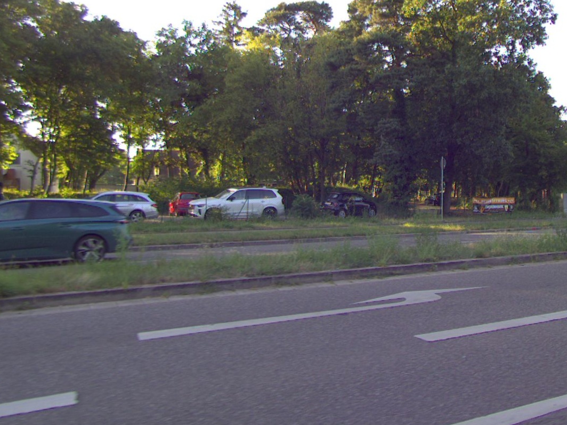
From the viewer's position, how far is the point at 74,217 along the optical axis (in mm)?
12185

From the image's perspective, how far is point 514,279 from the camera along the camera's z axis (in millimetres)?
7696

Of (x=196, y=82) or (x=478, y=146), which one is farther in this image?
(x=196, y=82)

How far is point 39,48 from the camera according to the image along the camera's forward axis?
1386 inches

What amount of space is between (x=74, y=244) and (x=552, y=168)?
106 feet

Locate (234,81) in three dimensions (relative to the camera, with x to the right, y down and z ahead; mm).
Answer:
(-3018, -8006, 33750)

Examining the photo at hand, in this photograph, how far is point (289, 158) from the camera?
36116 mm

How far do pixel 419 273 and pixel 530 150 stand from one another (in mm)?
36984

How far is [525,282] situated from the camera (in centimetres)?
759

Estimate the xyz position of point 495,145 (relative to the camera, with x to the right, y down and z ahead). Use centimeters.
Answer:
(1136, -345, 2677)

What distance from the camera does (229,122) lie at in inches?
1368

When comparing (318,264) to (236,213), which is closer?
(318,264)

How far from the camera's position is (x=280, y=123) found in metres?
35.0

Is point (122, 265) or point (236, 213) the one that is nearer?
point (122, 265)

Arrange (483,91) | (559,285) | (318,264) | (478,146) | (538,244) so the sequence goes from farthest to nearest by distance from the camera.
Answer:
(478,146) → (483,91) → (538,244) → (318,264) → (559,285)

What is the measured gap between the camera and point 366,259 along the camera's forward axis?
887 cm

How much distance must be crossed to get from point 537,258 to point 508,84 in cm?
1857

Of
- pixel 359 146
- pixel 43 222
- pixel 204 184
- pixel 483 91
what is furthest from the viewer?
pixel 359 146

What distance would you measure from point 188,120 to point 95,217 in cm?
2540

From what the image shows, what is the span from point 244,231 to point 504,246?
376 inches

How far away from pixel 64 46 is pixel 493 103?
26164mm

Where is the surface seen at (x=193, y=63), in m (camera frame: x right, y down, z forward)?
(-6.24, -10.13, 37.72)

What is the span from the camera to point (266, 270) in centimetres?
804
